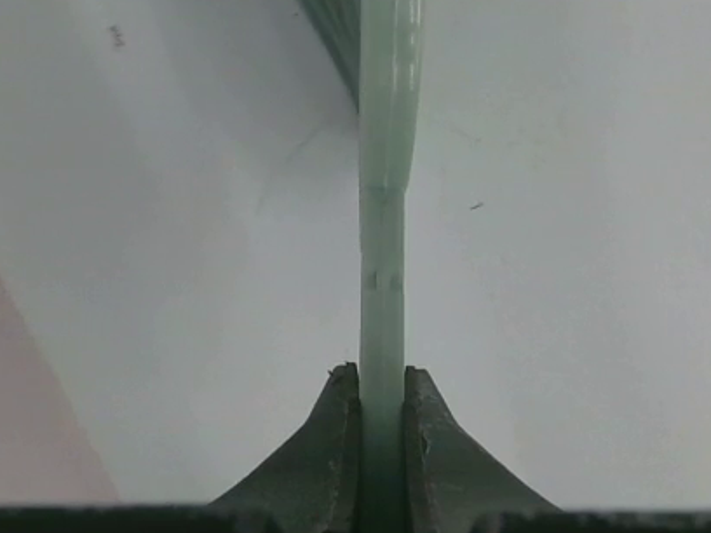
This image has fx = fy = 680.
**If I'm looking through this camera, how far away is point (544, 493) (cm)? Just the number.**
25.0

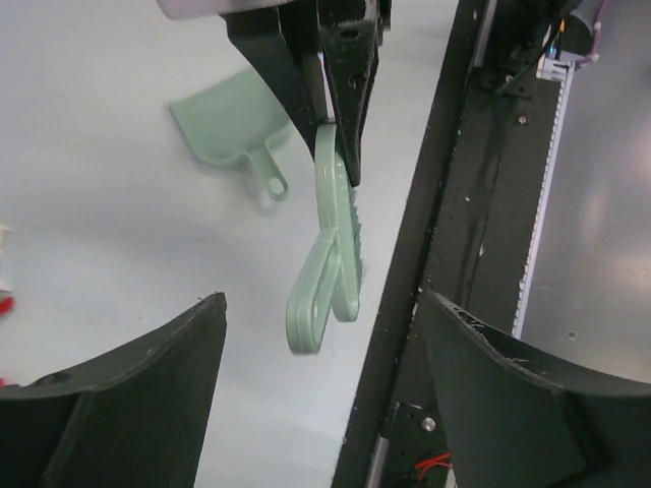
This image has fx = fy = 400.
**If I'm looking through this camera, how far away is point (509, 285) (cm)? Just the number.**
48.0

